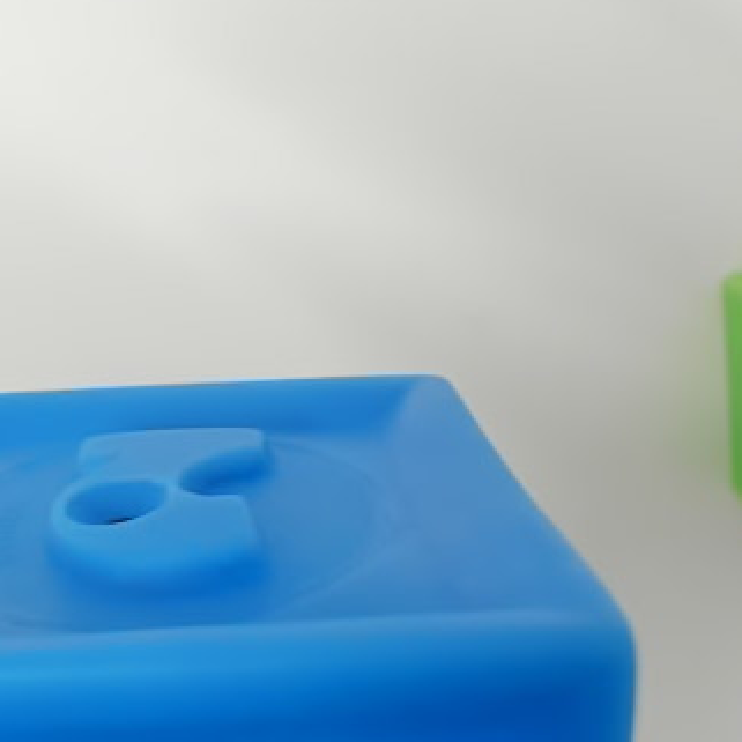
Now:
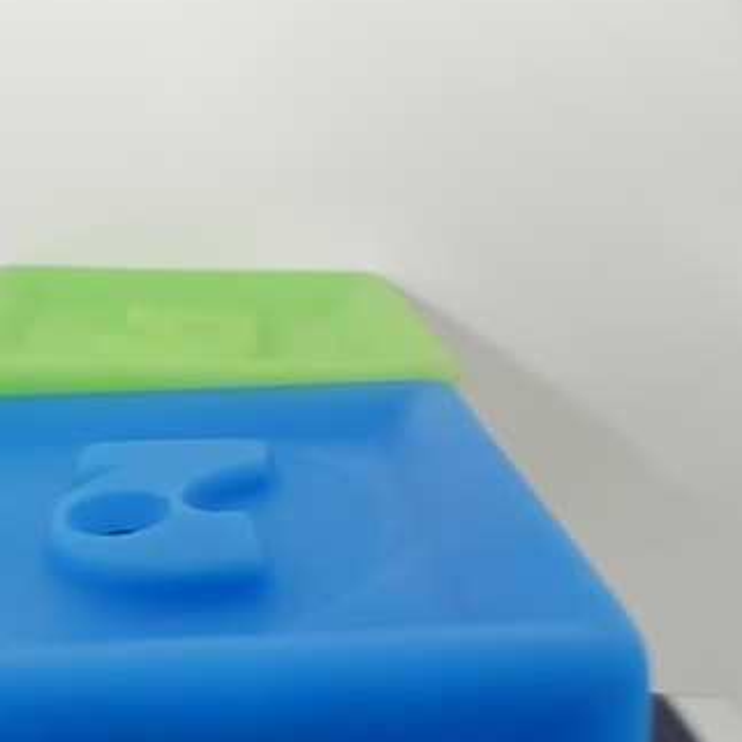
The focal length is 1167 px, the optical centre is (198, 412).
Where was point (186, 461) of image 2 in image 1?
moved
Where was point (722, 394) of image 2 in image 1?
out of view
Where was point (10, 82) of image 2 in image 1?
[733, 167]
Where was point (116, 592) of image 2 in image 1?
moved
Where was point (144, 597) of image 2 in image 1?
moved
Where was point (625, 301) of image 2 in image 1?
out of view
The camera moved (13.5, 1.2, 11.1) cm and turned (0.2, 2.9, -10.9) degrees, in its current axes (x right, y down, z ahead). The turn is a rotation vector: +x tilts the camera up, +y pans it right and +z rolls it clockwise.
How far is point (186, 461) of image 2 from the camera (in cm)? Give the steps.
Match in image 1: it moved, so can't triangulate
Estimated depth ≈ 9.4 cm
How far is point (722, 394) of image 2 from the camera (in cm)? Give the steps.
Match in image 1: out of view, so can't triangulate
Estimated depth ≈ 16.1 cm
